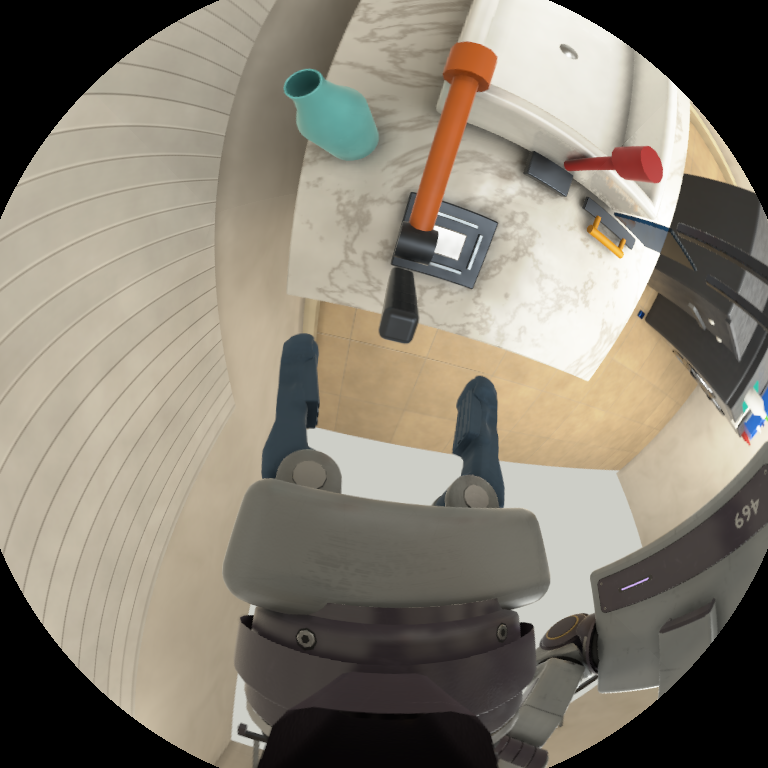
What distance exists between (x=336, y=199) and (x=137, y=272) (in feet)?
1.17

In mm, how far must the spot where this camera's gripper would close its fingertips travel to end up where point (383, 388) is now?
1676

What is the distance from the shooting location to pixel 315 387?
0.293 feet

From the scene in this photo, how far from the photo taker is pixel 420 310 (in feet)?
1.59

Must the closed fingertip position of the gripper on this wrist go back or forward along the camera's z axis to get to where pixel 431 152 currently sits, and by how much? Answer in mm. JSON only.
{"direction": "forward", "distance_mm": 54}

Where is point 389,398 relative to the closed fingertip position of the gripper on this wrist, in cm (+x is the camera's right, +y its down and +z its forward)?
(3.6, 11.3, 173.4)

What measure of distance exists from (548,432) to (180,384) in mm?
2605

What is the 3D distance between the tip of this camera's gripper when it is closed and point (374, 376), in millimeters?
1614

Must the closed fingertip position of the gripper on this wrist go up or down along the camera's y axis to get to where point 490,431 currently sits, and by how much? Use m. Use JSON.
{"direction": "down", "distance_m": 0.026}

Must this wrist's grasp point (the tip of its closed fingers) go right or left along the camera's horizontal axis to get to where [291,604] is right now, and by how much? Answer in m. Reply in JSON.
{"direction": "left", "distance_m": 0.020}

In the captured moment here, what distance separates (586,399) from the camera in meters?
1.72

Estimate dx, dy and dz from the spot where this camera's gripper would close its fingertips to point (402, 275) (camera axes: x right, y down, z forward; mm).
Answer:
(20, -139, 191)

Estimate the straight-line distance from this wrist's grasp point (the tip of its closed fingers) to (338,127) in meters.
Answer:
0.28

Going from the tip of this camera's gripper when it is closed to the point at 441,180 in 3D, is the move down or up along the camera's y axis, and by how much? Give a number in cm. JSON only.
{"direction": "up", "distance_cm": 20.1}

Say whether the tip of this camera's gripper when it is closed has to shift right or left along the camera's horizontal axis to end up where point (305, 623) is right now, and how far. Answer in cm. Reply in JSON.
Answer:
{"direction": "left", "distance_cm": 1.7}

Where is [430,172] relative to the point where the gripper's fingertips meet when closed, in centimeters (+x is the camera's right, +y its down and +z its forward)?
(4.3, -20.8, 6.6)

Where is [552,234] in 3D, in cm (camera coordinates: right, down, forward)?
(32.3, -28.7, 34.7)

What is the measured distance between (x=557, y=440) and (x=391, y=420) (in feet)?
5.66

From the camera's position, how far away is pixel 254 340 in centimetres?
83.3

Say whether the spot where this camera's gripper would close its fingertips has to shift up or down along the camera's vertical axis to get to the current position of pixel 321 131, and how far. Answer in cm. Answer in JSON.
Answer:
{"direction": "up", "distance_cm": 27.4}
